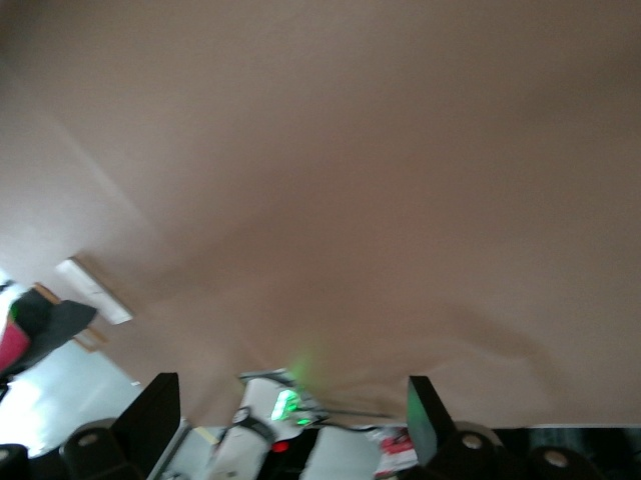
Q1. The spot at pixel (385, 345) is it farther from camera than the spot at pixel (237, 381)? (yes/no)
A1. no

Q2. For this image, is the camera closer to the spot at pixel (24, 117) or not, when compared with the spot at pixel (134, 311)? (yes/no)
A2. yes

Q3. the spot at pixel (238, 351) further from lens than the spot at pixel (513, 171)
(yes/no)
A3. yes

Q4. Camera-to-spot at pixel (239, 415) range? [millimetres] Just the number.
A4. 1026

